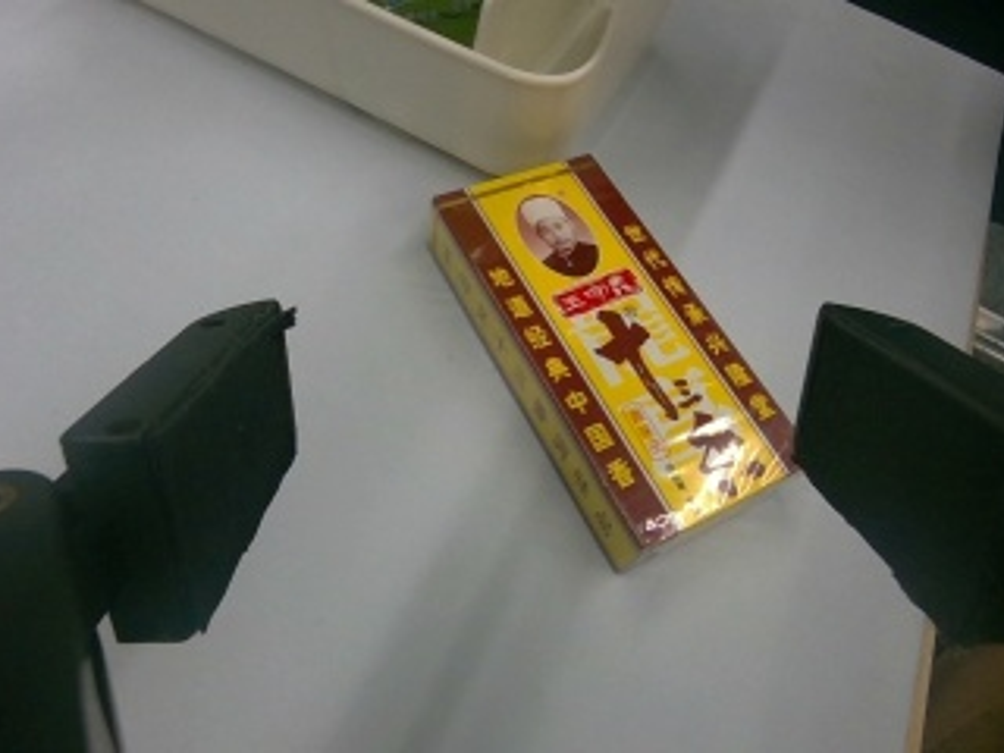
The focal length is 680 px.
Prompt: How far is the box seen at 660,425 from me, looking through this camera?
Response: 179 millimetres

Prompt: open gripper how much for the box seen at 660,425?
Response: 61 millimetres

